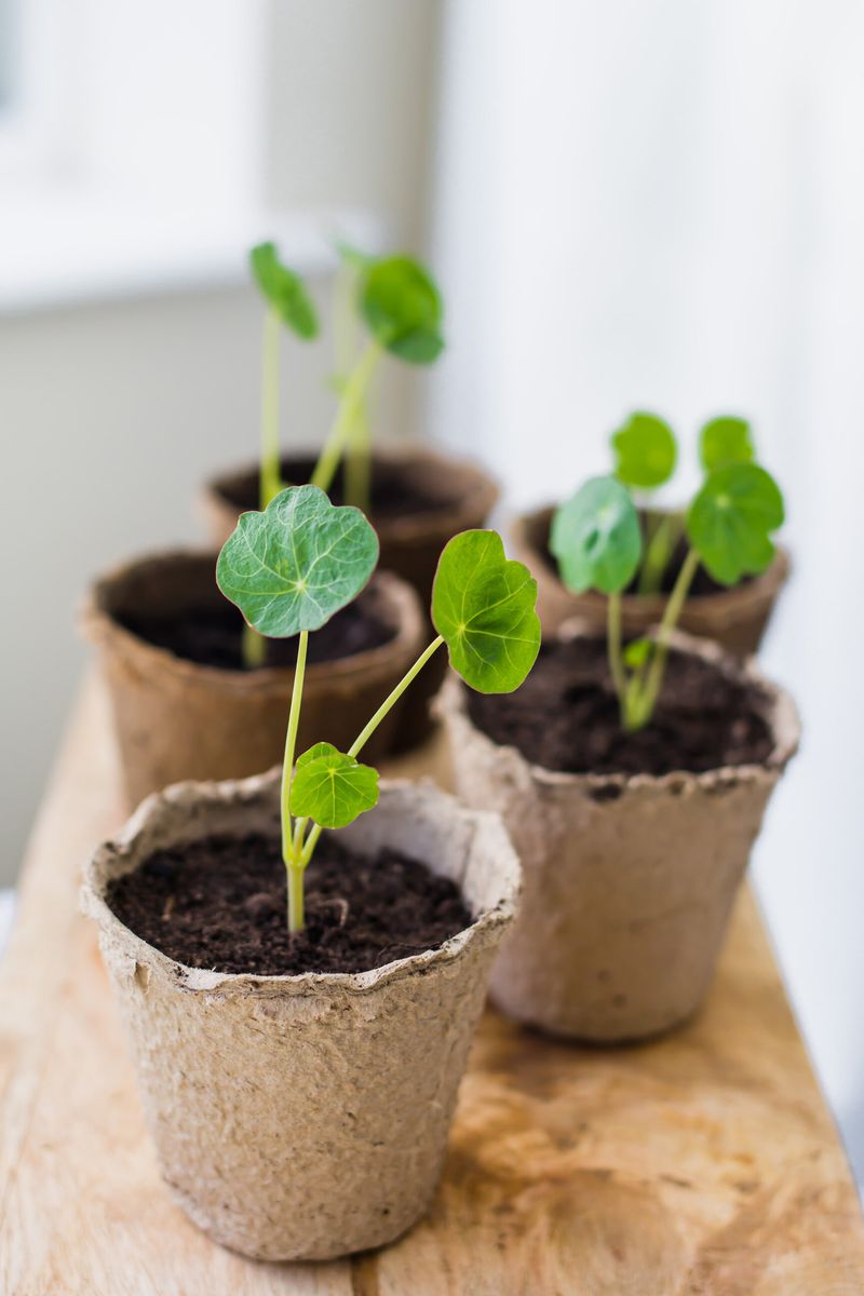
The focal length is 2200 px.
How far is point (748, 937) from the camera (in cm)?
54.3
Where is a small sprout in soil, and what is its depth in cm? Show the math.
Pixel: (322, 582)
Endpoints: (291, 928), (376, 536)
Apparent size = √((376 − 291)² + (928 − 536)²) = 401 px
Real size ≈ 7.1 cm
Depth = focal length × real size ÷ apparent size = 2200 × 7.1 ÷ 401 = 39.0 cm
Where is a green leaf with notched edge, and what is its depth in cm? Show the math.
Pixel: (486, 611)
Endpoints: (468, 531), (504, 692)
Apparent size = √((504 − 468)² + (692 − 531)²) = 165 px
Real size ≈ 2.9 cm
Depth = focal length × real size ÷ apparent size = 2200 × 2.9 ÷ 165 = 38.7 cm
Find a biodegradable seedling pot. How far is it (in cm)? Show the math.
Pixel: (309, 1044)
Endpoints: (270, 1258), (382, 784)
Apparent size = √((382 − 270)² + (1258 − 784)²) = 487 px
Real size ≈ 9.1 cm
Depth = focal length × real size ÷ apparent size = 2200 × 9.1 ÷ 487 = 41.1 cm
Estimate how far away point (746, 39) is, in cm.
58.9
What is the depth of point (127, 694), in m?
0.53
